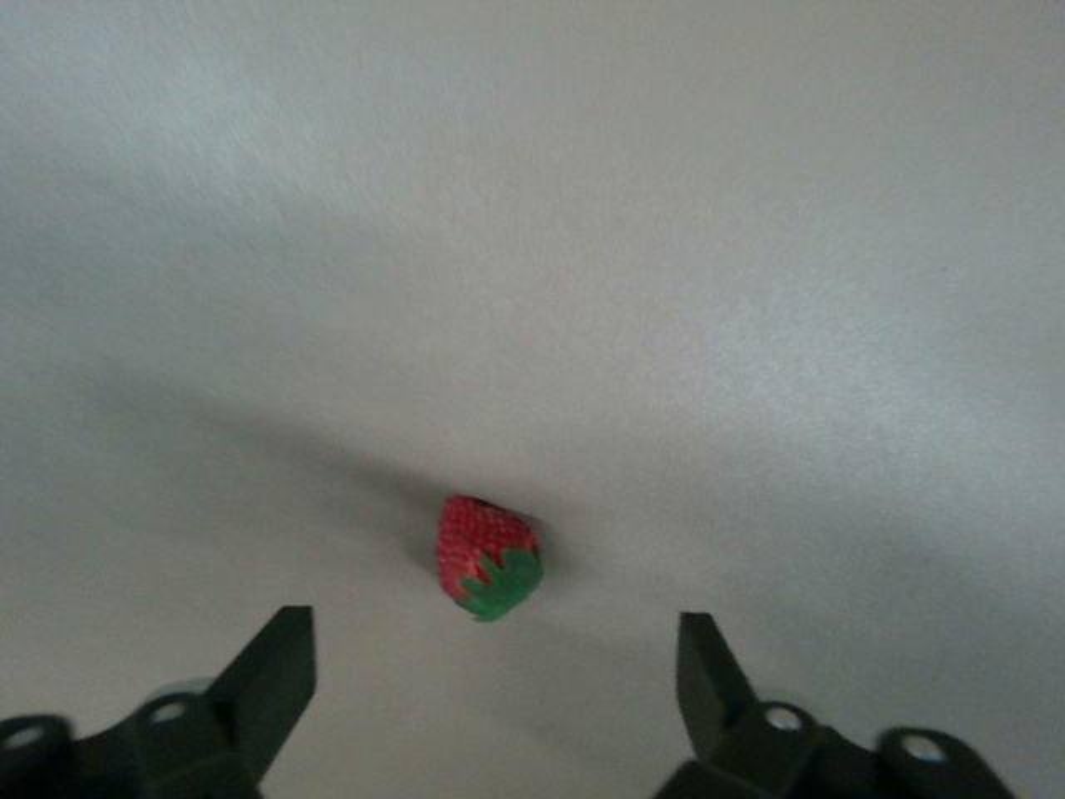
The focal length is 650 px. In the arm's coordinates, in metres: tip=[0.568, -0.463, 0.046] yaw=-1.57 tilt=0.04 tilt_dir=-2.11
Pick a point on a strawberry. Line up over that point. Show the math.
Strawberry: pixel (486, 548)
Going straight down, the gripper lands at: (499, 605)
Gap right in the image ~ -0.003 m
Gap up in the image ~ 0.017 m
Image right, in the arm's axes = (cos(yaw), sin(yaw)) = (cos(-1.57), sin(-1.57)) = (0.001, -1.000)
Image up, in the arm's axes = (-sin(yaw), cos(yaw)) = (1.000, 0.001)
Move = gap right * image right + gap up * image up = -0.003 * (0.001, -1.000) + 0.017 * (1.000, 0.001) = (0.017, 0.003) m
Target = tip + move = (0.568, -0.463) + (0.017, 0.003) = (0.585, -0.460) m
Length of the move = sqrt(0.017**2 + 0.003**2) = 0.017 m
Lined up already (within 0.02 m)? 0.017 < 0.02, so yes
